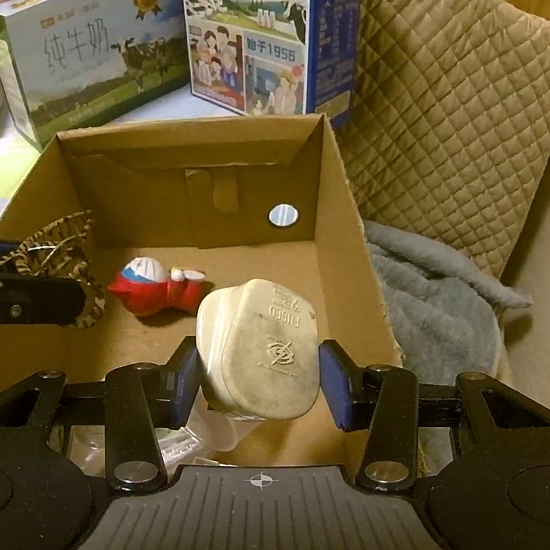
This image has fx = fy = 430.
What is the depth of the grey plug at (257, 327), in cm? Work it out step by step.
Real span ≈ 4.5 cm
Edge pixels: (257, 278), (257, 419)
Span in the image = 419 − 278 = 141 px
Distance = focal length × real span ÷ span in the image = 430 × 4.5 ÷ 141 = 13.7 cm
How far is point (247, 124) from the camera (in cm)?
30.2
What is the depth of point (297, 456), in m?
0.255
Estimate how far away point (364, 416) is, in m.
0.095
